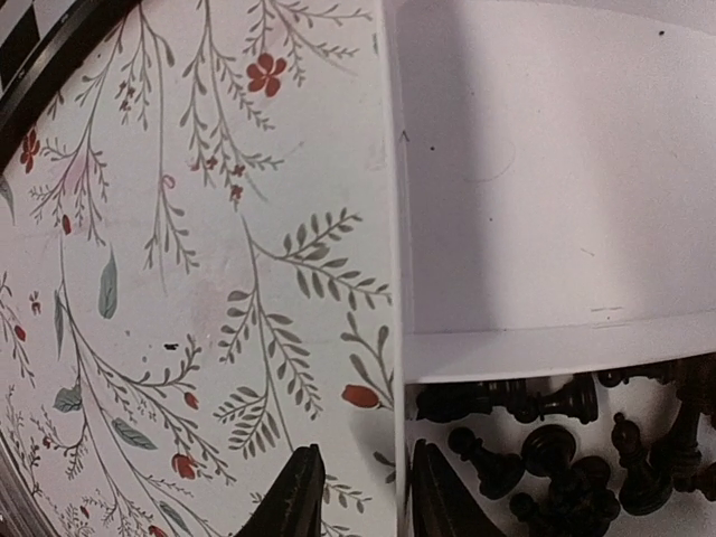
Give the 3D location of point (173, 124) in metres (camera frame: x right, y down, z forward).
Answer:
(-0.062, -0.047, 0.110)

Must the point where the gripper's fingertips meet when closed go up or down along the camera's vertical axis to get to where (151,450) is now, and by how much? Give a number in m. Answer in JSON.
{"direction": "down", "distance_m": 0.021}

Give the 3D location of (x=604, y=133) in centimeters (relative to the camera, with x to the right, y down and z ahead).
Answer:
(7.1, -3.9, 9.1)

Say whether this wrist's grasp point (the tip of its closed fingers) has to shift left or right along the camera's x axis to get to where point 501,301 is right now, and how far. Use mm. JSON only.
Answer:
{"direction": "right", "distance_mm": 38}

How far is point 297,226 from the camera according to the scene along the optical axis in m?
0.107

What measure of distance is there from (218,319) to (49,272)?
0.090m

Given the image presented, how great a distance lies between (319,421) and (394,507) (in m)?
0.041

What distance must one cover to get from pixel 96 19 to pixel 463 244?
0.516 feet

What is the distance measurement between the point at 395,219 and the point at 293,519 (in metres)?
0.075

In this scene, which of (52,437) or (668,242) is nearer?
(668,242)

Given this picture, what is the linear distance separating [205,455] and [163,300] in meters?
0.058

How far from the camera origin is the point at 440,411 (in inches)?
4.06

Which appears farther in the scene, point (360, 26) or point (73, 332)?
point (73, 332)

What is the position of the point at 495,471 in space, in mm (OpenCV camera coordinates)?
(42, 64, 102)

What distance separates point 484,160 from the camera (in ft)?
0.322

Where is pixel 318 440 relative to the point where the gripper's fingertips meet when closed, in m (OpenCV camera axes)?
(-0.014, 0.003, 0.018)

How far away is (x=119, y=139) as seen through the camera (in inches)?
4.49

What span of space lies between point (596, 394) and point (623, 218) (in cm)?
5.2

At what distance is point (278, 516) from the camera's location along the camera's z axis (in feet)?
0.202

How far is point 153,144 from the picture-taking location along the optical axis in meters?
0.112

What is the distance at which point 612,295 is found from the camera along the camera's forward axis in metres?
0.095

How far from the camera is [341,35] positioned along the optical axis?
10.0 centimetres

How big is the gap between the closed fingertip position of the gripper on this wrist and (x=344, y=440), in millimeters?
18

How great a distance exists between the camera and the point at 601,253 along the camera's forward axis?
0.095m
